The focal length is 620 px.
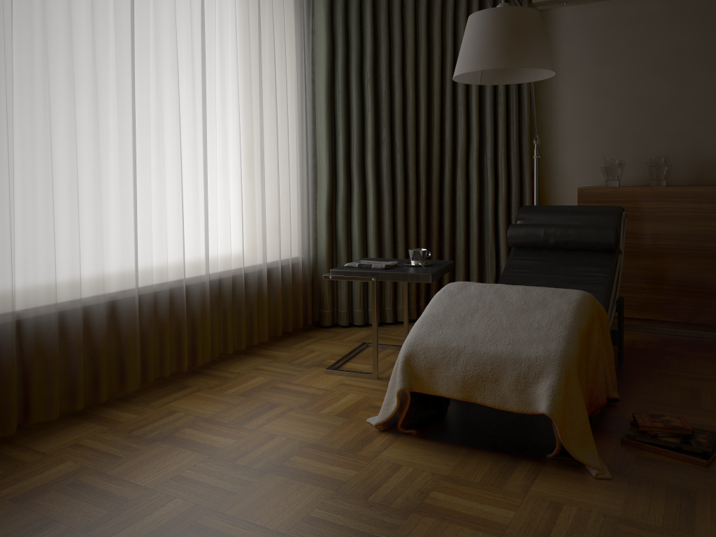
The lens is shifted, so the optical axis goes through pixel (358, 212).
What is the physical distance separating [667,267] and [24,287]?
3429 mm

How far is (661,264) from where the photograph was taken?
3.74 meters

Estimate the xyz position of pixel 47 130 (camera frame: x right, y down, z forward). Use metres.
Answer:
(-1.19, -0.32, 2.37)

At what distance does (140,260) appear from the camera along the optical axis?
9.27 ft

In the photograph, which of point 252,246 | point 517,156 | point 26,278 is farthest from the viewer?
point 517,156

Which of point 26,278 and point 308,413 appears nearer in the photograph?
point 26,278

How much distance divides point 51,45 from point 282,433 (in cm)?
175

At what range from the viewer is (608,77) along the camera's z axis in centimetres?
425

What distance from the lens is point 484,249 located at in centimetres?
431

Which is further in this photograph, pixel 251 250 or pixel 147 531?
pixel 251 250

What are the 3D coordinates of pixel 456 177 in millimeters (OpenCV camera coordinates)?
(683, -241, 4263)

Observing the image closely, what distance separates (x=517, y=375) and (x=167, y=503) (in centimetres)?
117

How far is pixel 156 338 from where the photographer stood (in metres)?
2.91

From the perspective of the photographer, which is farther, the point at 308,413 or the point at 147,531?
the point at 308,413

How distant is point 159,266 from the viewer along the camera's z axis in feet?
9.51

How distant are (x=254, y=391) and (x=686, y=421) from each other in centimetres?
176

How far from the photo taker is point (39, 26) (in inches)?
92.9

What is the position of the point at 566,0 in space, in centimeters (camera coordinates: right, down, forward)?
(141, -145, 420)

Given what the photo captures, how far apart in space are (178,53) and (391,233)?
1.77 metres

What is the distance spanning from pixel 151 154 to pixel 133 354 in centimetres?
91

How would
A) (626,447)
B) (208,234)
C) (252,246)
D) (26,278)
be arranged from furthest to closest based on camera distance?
(252,246)
(208,234)
(26,278)
(626,447)

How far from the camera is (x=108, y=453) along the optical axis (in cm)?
219

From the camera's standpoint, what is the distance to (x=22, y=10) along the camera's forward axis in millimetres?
2305
